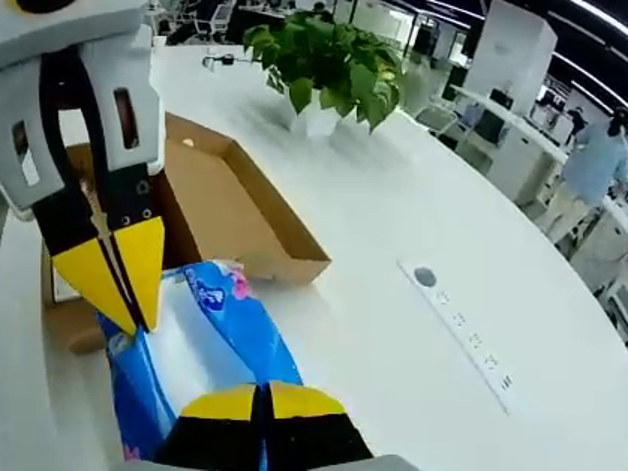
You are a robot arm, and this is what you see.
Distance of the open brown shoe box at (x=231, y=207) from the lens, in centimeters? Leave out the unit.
39.6
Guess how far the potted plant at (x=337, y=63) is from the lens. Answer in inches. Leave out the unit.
22.4
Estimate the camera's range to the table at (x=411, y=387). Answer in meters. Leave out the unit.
0.324
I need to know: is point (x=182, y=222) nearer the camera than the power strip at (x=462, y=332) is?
Yes.
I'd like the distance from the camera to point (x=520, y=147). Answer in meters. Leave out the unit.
2.402
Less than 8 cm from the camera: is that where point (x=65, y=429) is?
No.
